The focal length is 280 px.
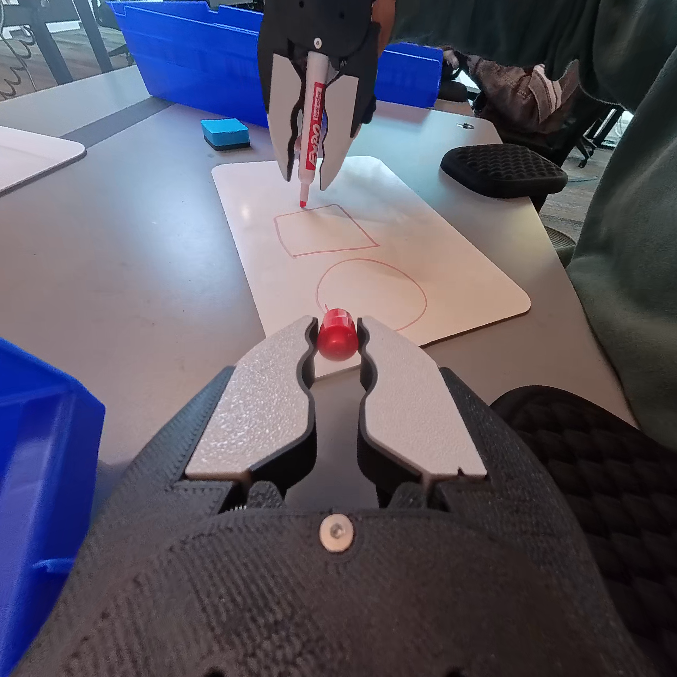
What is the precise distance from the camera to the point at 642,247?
0.219 meters

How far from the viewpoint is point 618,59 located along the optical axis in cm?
26.8

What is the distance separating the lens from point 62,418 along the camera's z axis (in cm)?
10.8

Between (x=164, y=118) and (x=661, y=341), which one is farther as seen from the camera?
(x=164, y=118)

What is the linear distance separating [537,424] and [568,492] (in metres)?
0.034

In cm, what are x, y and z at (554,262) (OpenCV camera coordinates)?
(22.7, -8.0, 29.8)

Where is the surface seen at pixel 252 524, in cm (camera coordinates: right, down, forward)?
(-1.5, 3.3, 5.1)

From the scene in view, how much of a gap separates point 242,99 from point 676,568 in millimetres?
629

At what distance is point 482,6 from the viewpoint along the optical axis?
0.856 feet

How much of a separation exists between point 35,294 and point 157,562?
25.4 centimetres

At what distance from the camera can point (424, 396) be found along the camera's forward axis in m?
0.084

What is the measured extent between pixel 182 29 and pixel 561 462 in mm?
635

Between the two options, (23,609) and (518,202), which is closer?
(23,609)

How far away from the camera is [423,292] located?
0.246 m

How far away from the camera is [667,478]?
0.150m

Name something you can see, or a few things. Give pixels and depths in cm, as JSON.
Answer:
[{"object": "red cap", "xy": [335, 335], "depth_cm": 12.1}, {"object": "blue eraser", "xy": [226, 134], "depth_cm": 37.3}, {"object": "whiteboard", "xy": [458, 257], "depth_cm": 28.2}, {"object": "red circle", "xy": [369, 293], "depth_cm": 23.7}]

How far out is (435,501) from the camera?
6.3 cm

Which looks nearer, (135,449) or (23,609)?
(23,609)
